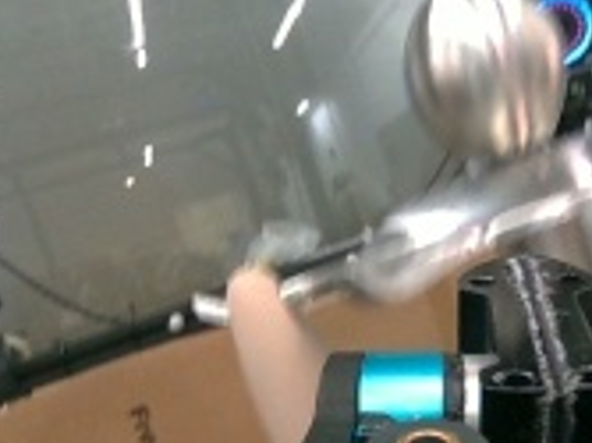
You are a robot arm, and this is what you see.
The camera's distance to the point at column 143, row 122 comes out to 2.6 m.
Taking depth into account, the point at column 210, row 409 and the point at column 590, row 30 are 1.1 m apart.
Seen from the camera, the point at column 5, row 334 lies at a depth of 1.0 m.
